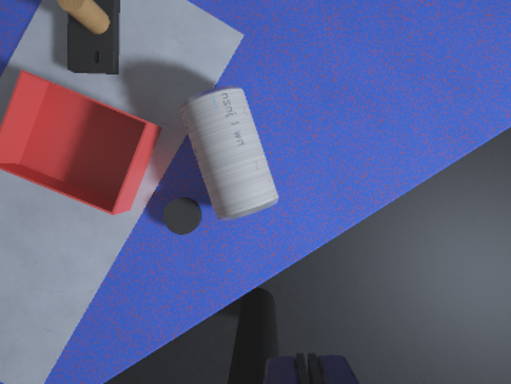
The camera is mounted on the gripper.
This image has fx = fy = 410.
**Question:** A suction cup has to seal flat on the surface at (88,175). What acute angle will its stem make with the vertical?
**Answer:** approximately 0°

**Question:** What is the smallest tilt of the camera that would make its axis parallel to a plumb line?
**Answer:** approximately 3°

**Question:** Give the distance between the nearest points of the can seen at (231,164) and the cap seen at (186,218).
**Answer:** approximately 2.1 cm

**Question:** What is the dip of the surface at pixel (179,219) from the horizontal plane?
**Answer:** approximately 0°

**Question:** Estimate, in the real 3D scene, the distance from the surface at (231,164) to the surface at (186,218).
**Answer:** approximately 9.2 cm

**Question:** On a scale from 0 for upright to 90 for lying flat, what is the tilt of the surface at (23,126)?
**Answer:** approximately 0°

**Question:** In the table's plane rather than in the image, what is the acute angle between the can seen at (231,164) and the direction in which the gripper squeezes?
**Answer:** approximately 73°

